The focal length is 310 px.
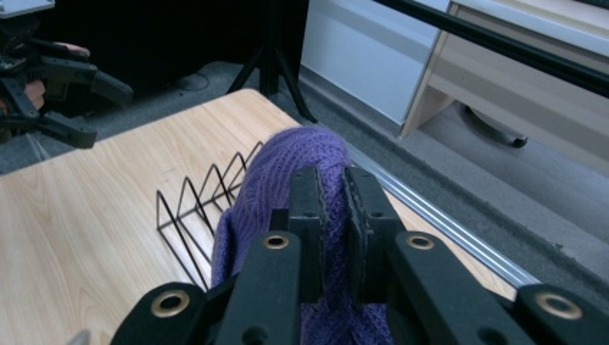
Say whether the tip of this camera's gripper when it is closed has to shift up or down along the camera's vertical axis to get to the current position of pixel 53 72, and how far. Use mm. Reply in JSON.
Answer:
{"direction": "up", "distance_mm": 107}

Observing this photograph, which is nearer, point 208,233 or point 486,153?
point 208,233

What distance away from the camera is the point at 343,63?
5.519ft

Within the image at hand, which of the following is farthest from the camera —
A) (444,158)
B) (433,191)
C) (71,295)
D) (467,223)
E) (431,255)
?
(444,158)

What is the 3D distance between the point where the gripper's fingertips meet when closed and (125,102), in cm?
33.7

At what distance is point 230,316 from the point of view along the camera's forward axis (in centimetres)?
5.0

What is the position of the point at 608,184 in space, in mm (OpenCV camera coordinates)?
(1492, 61, 1523)

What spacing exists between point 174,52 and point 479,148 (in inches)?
66.03

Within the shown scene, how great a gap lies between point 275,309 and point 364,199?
0.043 m

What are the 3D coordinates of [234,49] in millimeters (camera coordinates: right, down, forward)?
(-418, -740, 1881)

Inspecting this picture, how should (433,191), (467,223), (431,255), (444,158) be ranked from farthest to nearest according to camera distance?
(444,158)
(433,191)
(467,223)
(431,255)

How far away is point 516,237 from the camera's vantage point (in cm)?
125.6

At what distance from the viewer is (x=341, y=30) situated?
159.4 centimetres

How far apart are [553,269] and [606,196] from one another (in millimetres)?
619

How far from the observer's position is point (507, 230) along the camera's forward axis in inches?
50.30

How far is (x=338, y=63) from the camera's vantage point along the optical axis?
5.611 feet

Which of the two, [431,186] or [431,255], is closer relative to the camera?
[431,255]

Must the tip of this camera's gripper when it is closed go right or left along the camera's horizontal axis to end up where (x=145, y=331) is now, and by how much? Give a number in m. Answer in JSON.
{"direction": "left", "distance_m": 0.034}

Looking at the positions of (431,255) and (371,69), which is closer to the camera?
(431,255)

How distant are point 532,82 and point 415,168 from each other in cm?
55.7

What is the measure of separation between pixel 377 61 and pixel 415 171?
571 millimetres

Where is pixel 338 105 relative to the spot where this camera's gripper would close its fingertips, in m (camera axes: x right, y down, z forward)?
(0.187, -0.387, 1.677)

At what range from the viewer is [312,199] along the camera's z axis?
0.282 ft

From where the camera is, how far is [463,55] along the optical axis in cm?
125.2

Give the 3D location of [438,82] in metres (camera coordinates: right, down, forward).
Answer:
(0.598, -0.397, 1.379)

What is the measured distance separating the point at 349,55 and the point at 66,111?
1416 mm

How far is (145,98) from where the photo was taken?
5.634ft
